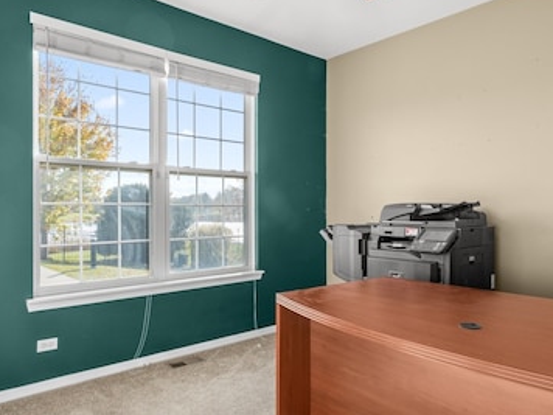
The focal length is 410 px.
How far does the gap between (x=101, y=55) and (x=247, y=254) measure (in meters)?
1.95

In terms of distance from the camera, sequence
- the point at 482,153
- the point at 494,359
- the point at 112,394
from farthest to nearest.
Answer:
the point at 482,153 > the point at 112,394 > the point at 494,359

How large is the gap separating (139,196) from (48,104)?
829 mm

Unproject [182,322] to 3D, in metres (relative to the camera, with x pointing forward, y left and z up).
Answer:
(3.23, 0.74, -0.92)

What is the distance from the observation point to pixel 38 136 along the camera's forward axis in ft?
8.68

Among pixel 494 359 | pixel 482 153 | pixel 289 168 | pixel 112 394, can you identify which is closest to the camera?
pixel 494 359

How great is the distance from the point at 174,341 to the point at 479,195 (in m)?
2.64

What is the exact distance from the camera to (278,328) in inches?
76.9

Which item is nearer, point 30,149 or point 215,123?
point 30,149

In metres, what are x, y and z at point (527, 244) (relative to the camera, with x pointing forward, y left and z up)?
(2.96, -1.82, -0.28)

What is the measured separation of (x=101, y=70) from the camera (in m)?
2.93

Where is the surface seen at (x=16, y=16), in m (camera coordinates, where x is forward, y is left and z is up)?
(2.58, 1.58, 1.16)

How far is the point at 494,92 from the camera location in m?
3.14

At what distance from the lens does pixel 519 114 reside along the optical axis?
9.88 ft

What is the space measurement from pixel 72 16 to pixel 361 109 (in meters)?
2.54

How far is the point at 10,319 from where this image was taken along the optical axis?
8.18ft

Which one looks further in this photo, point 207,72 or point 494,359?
point 207,72

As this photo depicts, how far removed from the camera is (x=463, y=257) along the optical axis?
265 centimetres

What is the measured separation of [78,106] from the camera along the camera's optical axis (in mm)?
2837

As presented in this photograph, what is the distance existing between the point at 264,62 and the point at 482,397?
3250mm

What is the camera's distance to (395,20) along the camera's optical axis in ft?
11.5

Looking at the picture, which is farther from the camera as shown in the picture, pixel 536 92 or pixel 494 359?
pixel 536 92

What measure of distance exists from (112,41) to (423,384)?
112 inches
